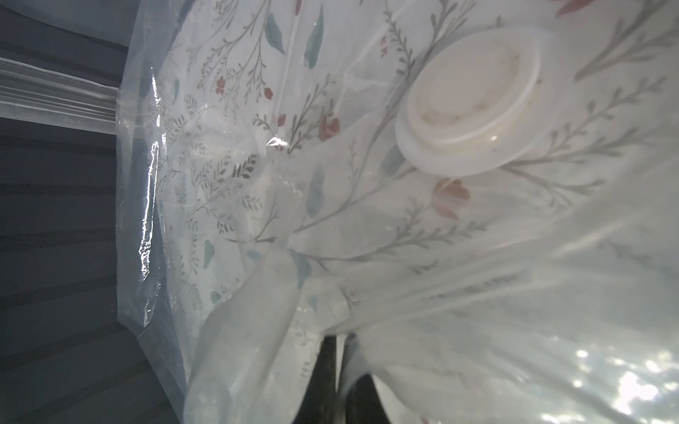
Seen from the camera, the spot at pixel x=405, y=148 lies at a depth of 4.4 inches.
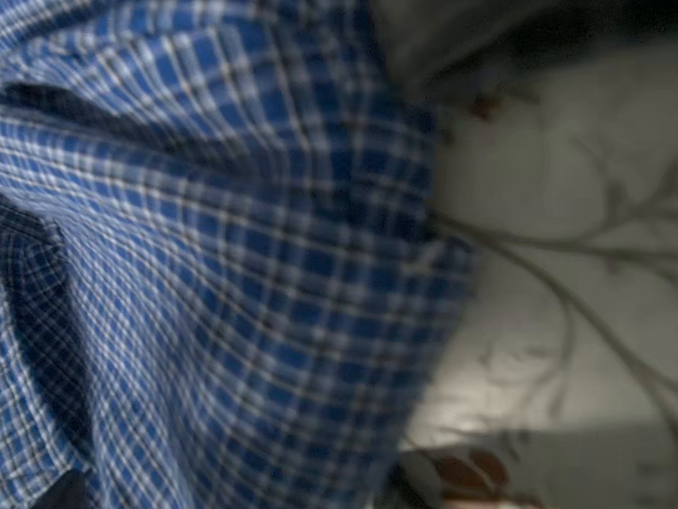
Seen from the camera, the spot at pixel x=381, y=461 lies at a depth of 3.3 inches.
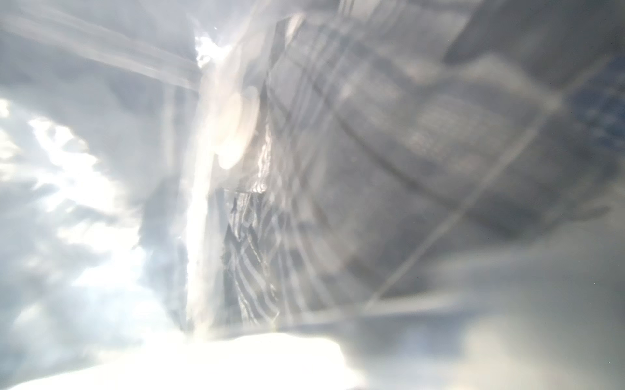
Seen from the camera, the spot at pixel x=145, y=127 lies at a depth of 17.2 inches.
